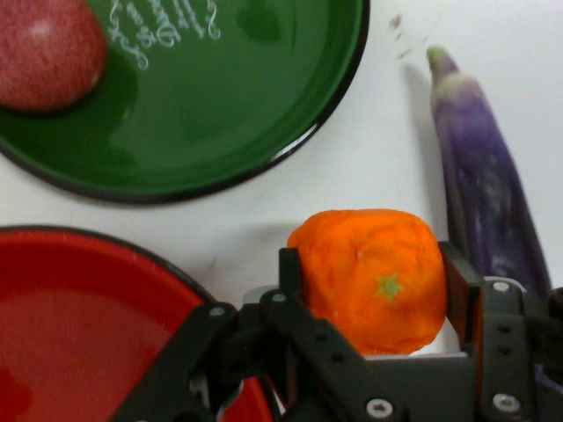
**Question:** Let me know the depth of the red plate at (80,326).
**Answer:** 25.8 cm

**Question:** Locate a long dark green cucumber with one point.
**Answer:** not in view

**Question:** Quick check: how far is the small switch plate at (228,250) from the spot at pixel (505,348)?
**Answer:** not visible

**Question:** How far off is the spot at pixel (73,380) from the spot at pixel (428,400)?
**Answer:** 20.4 cm

**Question:** Distance of the spot at pixel (256,102) from the lens?
**Answer:** 29.5 cm

